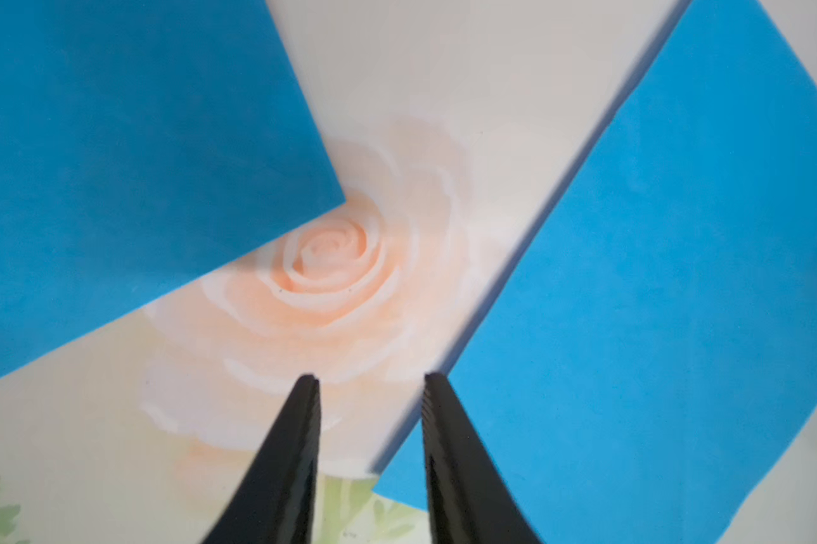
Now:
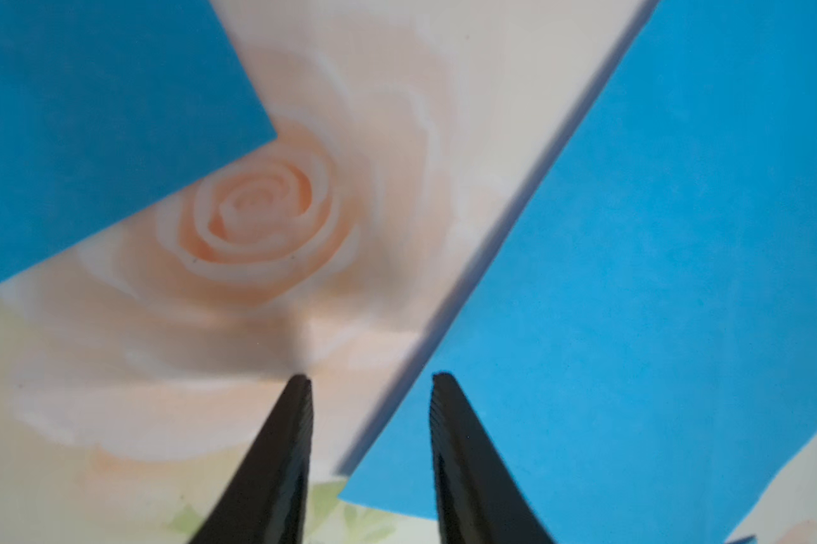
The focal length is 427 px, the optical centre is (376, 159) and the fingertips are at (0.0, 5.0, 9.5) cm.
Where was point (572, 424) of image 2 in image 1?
[563, 439]
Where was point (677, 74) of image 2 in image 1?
[638, 158]
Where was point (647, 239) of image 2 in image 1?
[619, 282]
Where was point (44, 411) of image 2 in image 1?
[160, 404]
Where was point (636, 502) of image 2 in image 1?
[620, 516]
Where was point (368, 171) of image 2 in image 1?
[407, 226]
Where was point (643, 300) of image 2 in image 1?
[618, 334]
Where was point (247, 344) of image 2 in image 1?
[312, 357]
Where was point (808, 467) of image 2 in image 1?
[774, 495]
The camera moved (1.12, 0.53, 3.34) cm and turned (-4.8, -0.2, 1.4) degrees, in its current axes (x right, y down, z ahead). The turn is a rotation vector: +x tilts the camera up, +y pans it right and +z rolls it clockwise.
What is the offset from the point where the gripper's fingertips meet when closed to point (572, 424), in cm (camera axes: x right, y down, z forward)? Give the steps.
In image 1: (563, 439)
Lens distortion: small
With the camera's turn undone = (563, 439) rotated by (4.8, 0.2, -1.4) degrees = (562, 386)
Shift in y = 386 - 424 = -38 px
Pixels from centre = 386 - 159 = 227 px
Depth = (focal length * move down - pixels from centre * move ahead) / shift = (427 * 0.53 - 227 * 3.34) / (-38) = (226.31 - 758.18) / (-38) = -531.87 / (-38) = 14.0 cm
Right of the camera ~ 6.4 cm
Down from the camera ~ 8.2 cm
From the fingertips = (right, down, depth) - fingertips = (6.4, 8.2, 14.0) - (0.0, 5.0, 9.5) = (6.4, 3.2, 4.5) cm
Is that point where the fingertips would close? no
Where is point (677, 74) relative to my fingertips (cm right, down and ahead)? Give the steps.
In image 1: (638, 158)
Lens distortion: small, but non-square pixels can throw off triangulation
Depth by eye ~ 10.2 cm
Right of the camera = (x - centre x) * depth / focal length = (677 - 376) * 10.2 / 427 = 7.2 cm
Down from the camera = (y - centre y) * depth / focal length = (74 - 159) * 10.2 / 427 = -2.0 cm
From the fingertips = (right, down, depth) - fingertips = (7.2, -2.0, 10.2) - (0.0, 5.0, 9.5) = (7.2, -7.0, 0.7) cm
Is that point where the fingertips would close? no
